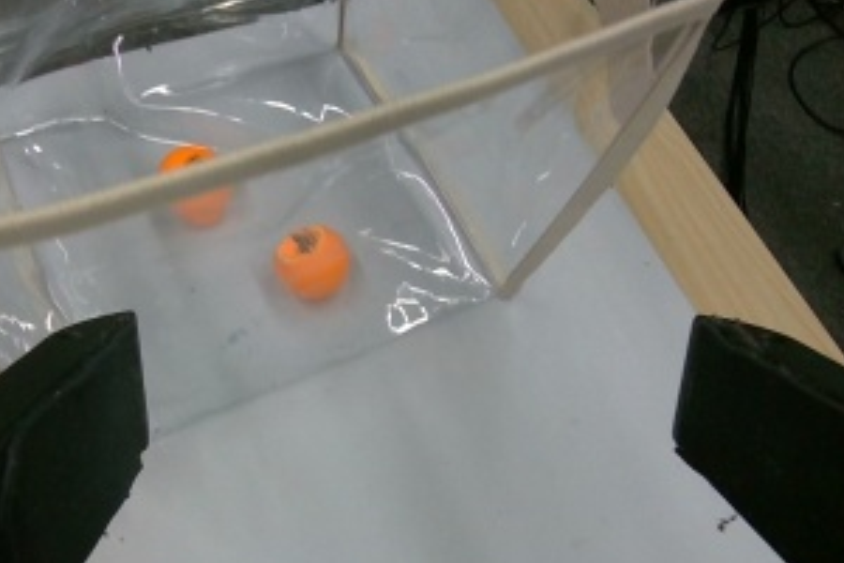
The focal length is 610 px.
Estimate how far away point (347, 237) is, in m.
0.363
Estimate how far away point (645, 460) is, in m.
0.338
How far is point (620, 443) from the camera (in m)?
0.340
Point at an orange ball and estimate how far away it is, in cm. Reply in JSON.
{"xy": [313, 257], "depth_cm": 35.3}
